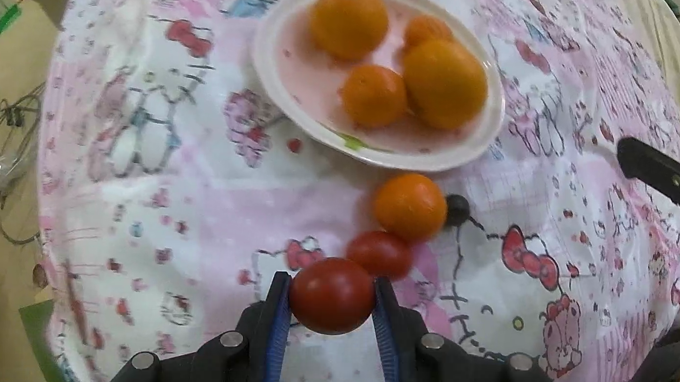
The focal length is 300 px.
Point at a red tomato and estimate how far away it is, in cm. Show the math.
Location: (332, 294)
Endpoints: (332, 257), (332, 334)
Size in the image = 334 - 257 = 77 px
Real size: about 2.9 cm
Distance = focal length * real size / size in the image = 300 * 2.9 / 77 = 11.3 cm
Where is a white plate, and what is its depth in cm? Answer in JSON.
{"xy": [286, 56], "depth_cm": 20.3}
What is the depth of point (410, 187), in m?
0.162
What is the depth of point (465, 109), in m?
0.177
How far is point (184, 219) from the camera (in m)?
0.156
